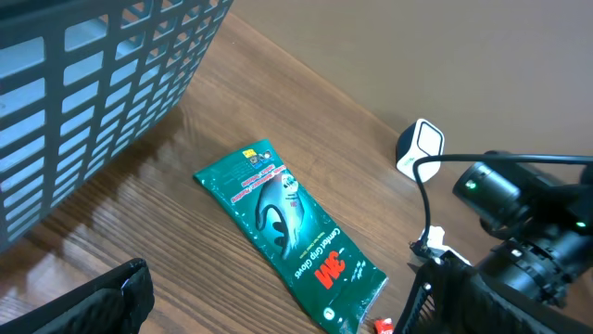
Would a 30cm advance of the TCP along its approach vector fall short of the grey grid? Write 1 for yes and 0 for no. 0
Left or right: which way must the jaws travel to line up with the grey grid? Reply in plain English. Left, that's it.
